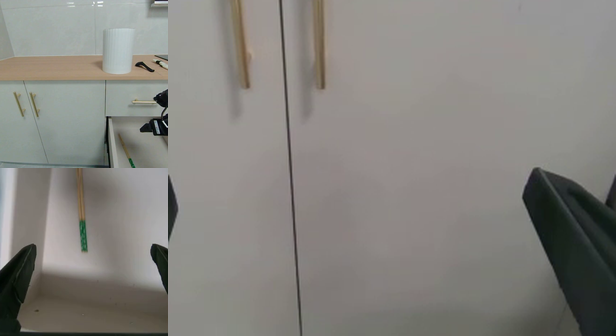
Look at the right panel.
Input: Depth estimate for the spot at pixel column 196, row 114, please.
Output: 49.9 cm
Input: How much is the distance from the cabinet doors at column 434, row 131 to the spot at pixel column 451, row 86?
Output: 5.2 cm
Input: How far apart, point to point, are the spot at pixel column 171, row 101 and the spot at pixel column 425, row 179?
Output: 29.9 cm
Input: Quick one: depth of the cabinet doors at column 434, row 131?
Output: 54.2 cm
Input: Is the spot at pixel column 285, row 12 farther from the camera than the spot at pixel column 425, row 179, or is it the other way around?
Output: the spot at pixel column 425, row 179
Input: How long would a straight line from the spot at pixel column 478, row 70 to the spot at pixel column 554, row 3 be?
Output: 8.8 cm
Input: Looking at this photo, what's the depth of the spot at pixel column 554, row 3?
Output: 48.9 cm
